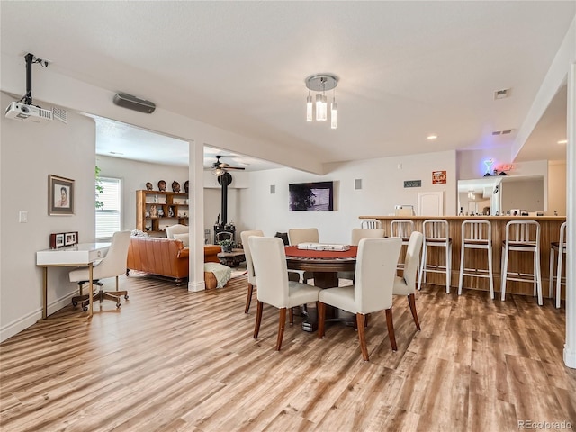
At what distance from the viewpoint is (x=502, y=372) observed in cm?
211

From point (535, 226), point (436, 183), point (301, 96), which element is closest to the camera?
point (301, 96)

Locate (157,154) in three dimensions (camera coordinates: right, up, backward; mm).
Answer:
(-2924, 1386, -6715)

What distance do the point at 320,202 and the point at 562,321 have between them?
554 cm

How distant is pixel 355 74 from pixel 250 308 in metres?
2.86

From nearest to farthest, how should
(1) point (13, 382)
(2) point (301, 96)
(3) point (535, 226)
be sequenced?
(1) point (13, 382), (2) point (301, 96), (3) point (535, 226)

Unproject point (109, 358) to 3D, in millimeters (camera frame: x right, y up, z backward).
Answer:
(-1401, -1118, -2342)

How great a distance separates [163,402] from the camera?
70.0 inches

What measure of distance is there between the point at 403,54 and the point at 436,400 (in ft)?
8.66

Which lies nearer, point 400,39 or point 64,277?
point 400,39

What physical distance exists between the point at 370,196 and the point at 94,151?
226 inches

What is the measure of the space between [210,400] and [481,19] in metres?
3.13

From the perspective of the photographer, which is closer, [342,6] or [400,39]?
[342,6]

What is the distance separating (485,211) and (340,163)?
342cm

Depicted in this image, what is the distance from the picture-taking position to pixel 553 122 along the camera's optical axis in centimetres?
345

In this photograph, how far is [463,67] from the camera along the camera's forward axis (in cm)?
281

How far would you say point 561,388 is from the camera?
1899 millimetres

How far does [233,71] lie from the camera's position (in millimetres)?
2922

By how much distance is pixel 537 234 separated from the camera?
12.2 ft

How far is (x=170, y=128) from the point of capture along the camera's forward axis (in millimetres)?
4109

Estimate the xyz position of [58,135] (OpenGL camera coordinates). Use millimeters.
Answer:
(-2752, 968, -3588)

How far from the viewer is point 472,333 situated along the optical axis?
2.83 metres

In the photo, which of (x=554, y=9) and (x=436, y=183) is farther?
(x=436, y=183)
